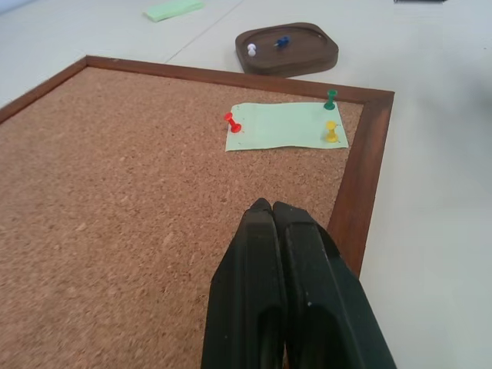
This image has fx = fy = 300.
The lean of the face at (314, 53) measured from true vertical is 89°.
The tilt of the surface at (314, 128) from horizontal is 1°.
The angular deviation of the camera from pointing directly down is 43°.
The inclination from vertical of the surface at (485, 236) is 90°.
